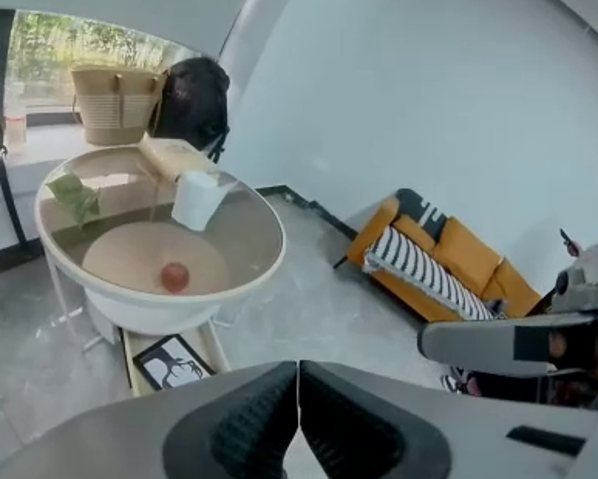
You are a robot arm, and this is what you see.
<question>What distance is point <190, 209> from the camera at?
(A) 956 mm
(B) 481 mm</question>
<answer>B</answer>
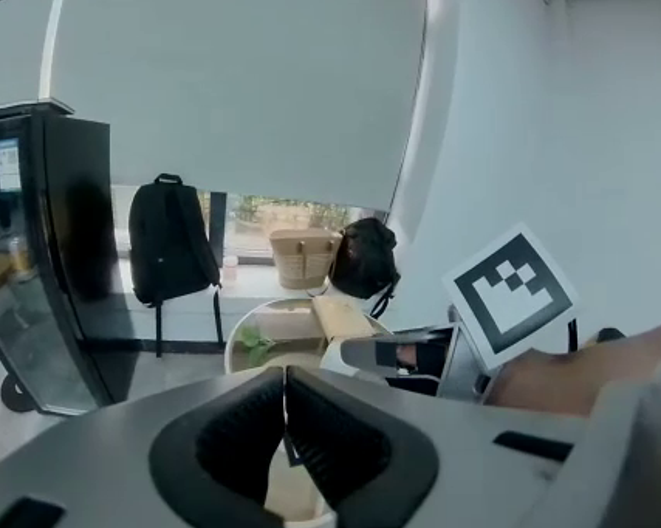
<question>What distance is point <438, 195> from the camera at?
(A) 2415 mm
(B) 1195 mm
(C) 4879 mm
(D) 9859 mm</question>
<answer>B</answer>
